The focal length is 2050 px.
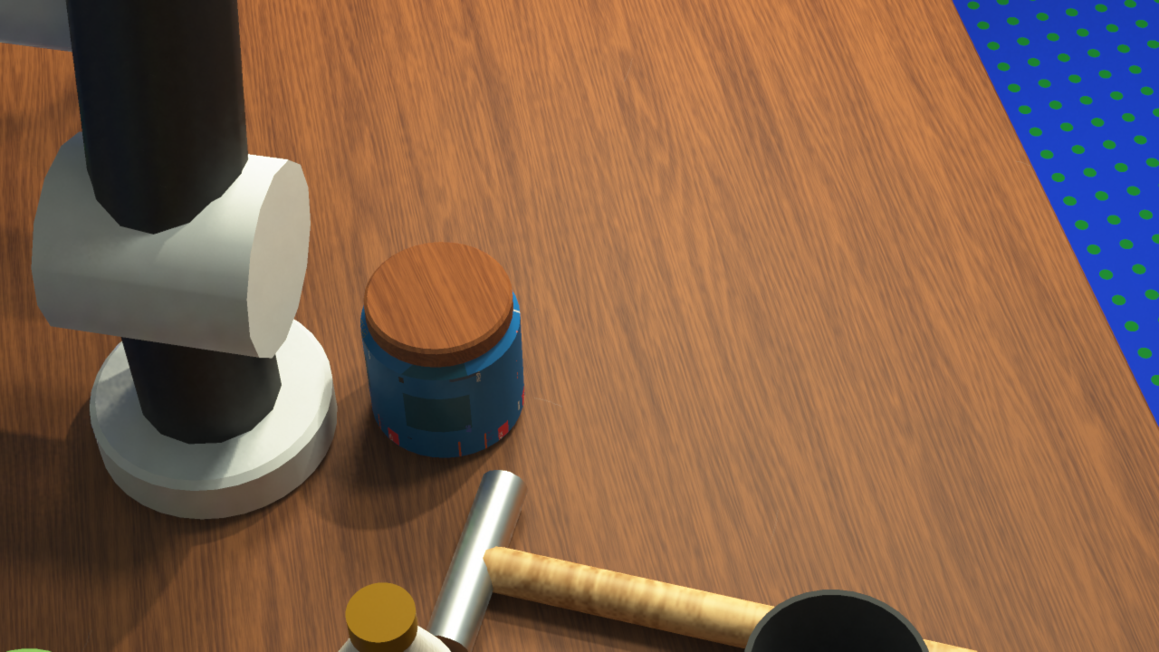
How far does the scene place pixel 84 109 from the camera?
3.276 ft

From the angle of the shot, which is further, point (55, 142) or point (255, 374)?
point (55, 142)

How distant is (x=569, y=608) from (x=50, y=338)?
372 mm

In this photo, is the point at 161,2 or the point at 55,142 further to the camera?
the point at 55,142

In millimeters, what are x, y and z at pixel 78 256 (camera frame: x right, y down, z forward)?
(-251, -35, 1029)

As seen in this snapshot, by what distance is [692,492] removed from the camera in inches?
45.53

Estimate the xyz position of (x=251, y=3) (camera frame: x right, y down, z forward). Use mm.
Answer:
(-229, -225, 1431)

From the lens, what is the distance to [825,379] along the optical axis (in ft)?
3.96

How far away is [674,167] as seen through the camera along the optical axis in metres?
1.32

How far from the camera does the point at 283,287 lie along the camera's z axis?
1.08 meters

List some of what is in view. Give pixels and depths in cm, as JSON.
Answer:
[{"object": "jar", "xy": [443, 349], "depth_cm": 110.2}]

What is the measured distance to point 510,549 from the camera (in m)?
1.11

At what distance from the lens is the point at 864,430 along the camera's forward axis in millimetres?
1183

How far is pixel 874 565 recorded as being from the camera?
3.685 feet

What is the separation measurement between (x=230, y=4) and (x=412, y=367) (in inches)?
9.17

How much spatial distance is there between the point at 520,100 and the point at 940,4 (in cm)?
30.3

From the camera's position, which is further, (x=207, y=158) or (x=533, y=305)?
(x=533, y=305)

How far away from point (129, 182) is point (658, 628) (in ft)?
1.18
